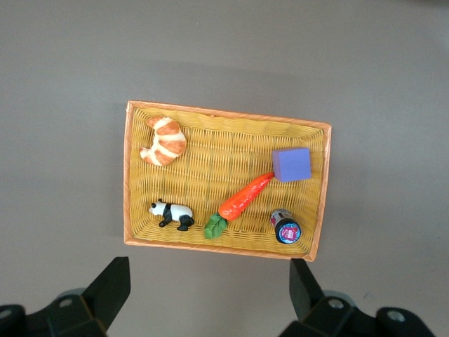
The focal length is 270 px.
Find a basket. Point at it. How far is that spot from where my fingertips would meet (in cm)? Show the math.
Where the fingertips would meet: pixel (209, 274), depth ≈ 16.4 cm
Basket: pixel (231, 145), depth ≈ 58.2 cm
Forward = object depth - fingertip depth = 58.2 - 16.4 = 41.8 cm
Right of the fingertips ≈ 2.1 cm
Down from the fingertips ≈ -11.7 cm
Distance = √(forward² + right² + down²) = √(41.8² + 2.1² + (-11.7)²) = 43.5 cm
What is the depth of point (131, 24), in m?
0.548
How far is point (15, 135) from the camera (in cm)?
56.9
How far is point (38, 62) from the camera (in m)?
0.551
